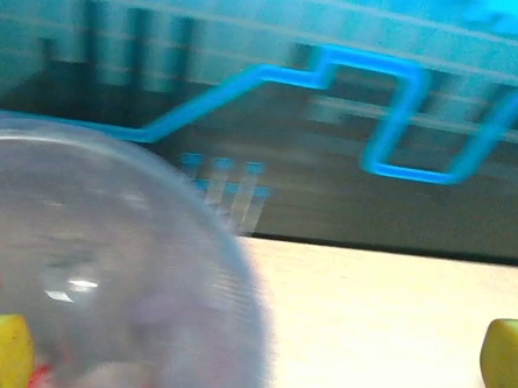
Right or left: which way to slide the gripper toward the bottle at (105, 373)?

Looks like left.

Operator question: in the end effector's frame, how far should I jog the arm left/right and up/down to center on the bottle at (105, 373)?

Move 0.115 meters to the left and 0.219 meters down.

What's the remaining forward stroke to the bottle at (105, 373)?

The bottle at (105, 373) is 0.169 meters ahead.

